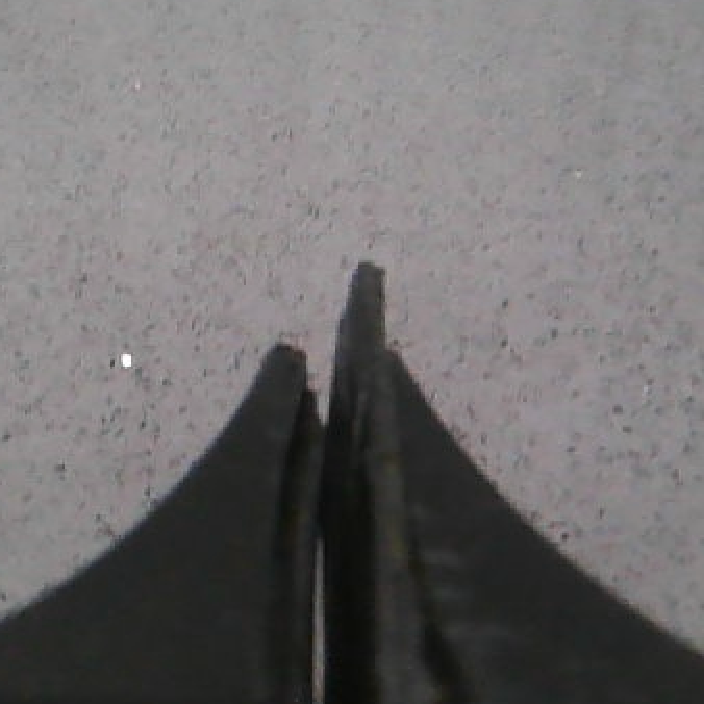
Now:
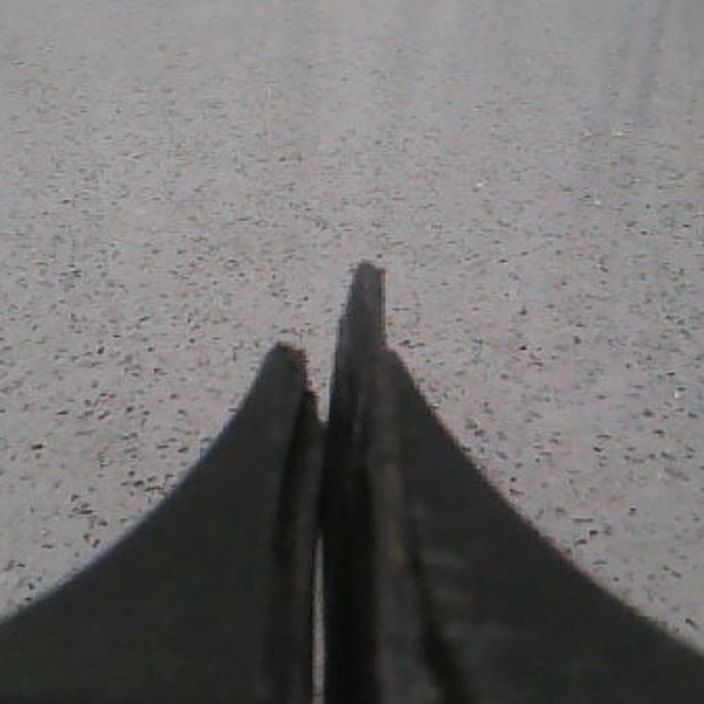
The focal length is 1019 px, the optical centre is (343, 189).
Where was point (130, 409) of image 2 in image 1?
[143, 424]
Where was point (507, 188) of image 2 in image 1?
[491, 161]
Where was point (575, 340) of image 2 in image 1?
[553, 333]
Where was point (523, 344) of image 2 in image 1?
[505, 340]
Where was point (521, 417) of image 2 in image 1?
[502, 419]
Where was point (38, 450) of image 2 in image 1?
[62, 471]
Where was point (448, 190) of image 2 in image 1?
[435, 166]
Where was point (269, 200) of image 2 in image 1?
[263, 186]
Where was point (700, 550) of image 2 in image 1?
[660, 551]
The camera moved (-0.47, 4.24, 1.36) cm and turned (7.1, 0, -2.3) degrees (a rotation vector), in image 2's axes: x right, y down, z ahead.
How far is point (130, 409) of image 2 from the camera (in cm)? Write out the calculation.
In image 1: (143, 424)
Lens distortion: small
With the camera's turn undone = (143, 424) rotated by (-7.1, 0, 2.3) degrees = (123, 553)
Shift in y = 553 - 409 = 144 px
Pixels from centre = 553 - 189 = 364 px
Depth = (focal length × move down - pixels from centre × move ahead) / shift = (1019 × 4.24 - 364 × 1.36) / 144 = (4320.56 - 495.04) / 144 = 3825.52 / 144 = 26.6 cm
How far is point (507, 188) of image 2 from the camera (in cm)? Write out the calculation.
In image 1: (491, 161)
Lens distortion: small
With the camera's turn undone = (491, 161) rotated by (-7.1, 0, 2.3) degrees = (490, 294)
Shift in y = 294 - 188 = 106 px
Pixels from centre = 294 - 189 = 105 px
Depth = (focal length × move down - pixels from centre × move ahead) / shift = (1019 × 4.24 - 105 × 1.36) / 106 = (4320.56 - 142.8) / 106 = 4177.76 / 106 = 39.4 cm
